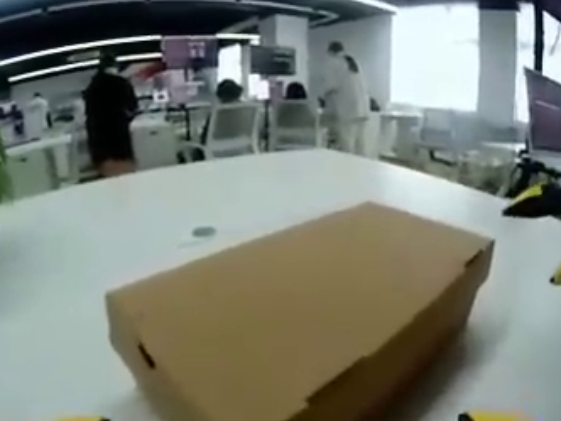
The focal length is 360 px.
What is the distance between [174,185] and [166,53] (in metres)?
2.770

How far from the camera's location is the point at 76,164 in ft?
8.809

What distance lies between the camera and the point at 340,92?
12.210 ft

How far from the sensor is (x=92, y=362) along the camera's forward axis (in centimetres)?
27.2

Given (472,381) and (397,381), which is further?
(472,381)

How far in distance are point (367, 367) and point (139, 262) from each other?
38.1 cm

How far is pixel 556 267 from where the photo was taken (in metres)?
0.430

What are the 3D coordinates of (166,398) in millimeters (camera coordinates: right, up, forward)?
(-64, -102, 170)

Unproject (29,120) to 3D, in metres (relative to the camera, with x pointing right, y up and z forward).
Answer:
(-3.717, 1.490, 4.280)

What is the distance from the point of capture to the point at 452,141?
4317 millimetres

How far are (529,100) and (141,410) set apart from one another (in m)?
1.017

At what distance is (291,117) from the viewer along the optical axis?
3357 millimetres

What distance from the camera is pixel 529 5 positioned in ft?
11.025

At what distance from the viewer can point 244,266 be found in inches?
9.86

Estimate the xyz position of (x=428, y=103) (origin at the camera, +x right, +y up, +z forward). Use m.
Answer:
(2.226, 1.690, 4.985)

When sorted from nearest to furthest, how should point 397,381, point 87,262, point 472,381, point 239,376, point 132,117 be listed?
point 239,376
point 397,381
point 472,381
point 87,262
point 132,117

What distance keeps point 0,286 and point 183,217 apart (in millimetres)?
344

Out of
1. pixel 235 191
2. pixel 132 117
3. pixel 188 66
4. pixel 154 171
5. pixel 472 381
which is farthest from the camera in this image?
pixel 188 66

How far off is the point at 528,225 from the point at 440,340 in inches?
20.13

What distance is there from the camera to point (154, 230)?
57.3 cm

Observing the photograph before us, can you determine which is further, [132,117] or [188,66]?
[188,66]

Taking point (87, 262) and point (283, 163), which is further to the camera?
point (283, 163)

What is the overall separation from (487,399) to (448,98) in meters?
5.374
